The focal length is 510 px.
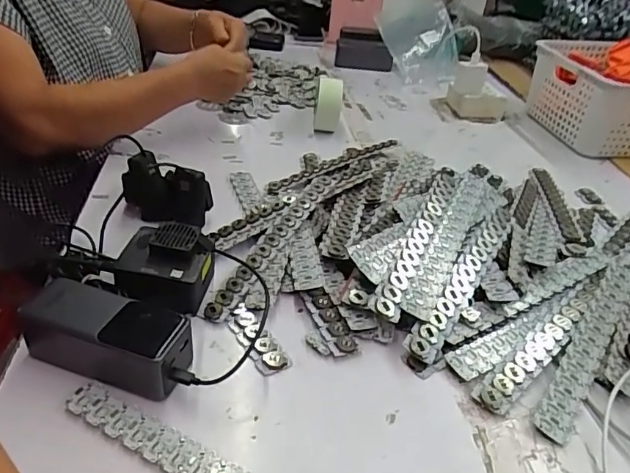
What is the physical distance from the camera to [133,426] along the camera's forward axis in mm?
360

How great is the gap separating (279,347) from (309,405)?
0.061 m

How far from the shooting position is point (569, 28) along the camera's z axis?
1.098 meters

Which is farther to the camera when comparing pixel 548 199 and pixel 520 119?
pixel 520 119

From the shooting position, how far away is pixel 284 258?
0.524 meters

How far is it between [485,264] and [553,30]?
85.0 centimetres

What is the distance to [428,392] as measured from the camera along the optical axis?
0.424 m

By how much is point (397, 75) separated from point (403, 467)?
0.927 meters

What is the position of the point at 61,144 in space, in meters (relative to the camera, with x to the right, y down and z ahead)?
(-0.322, -0.116, 0.644)

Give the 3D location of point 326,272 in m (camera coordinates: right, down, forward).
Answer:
(0.012, 0.037, 0.521)

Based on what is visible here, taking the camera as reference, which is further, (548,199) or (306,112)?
(306,112)

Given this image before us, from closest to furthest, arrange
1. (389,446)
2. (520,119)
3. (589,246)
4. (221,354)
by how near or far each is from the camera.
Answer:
(389,446), (221,354), (589,246), (520,119)

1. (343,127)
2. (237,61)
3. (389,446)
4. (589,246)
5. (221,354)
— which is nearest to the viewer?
(389,446)

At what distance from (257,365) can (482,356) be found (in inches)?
7.90

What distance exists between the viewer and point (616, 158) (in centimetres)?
86.3

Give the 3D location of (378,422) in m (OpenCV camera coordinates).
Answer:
(0.050, 0.146, 0.393)

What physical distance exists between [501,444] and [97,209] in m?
0.515

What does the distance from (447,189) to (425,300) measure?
7.09 inches

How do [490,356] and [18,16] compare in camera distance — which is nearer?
[490,356]

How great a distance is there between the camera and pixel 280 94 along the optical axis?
0.965 m

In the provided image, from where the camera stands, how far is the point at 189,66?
74.7 centimetres

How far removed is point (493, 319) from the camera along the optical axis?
0.488 metres

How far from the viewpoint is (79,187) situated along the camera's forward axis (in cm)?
80.2
